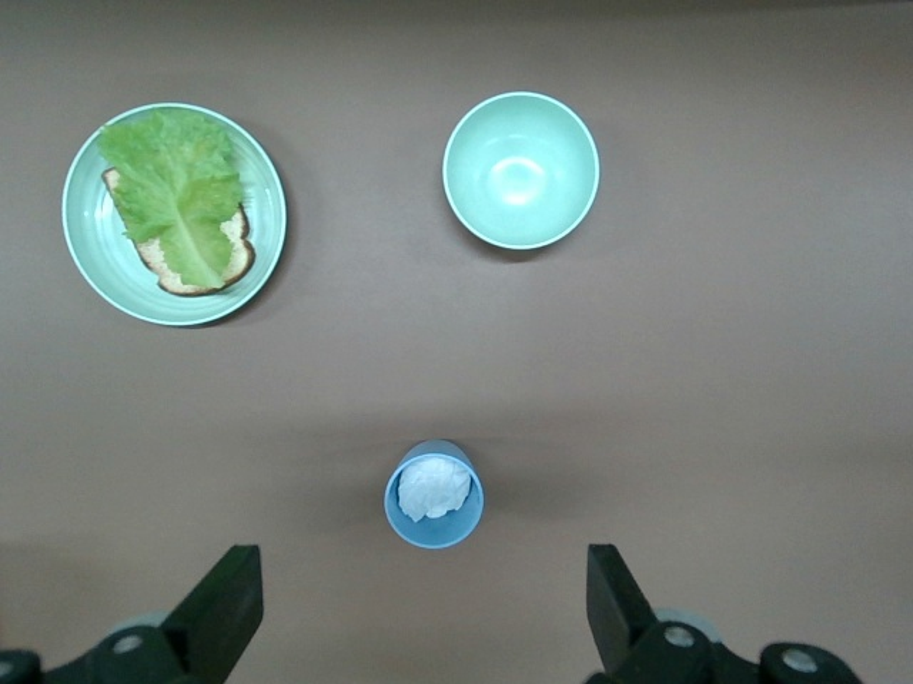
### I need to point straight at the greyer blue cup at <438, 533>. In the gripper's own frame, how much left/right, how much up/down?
9 millimetres left, then 125 millimetres down

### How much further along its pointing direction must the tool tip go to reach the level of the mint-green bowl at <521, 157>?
368 millimetres

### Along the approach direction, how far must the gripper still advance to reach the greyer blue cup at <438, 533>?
302 millimetres

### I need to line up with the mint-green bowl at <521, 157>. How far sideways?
66 millimetres right

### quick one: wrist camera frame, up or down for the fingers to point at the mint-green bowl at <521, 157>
up

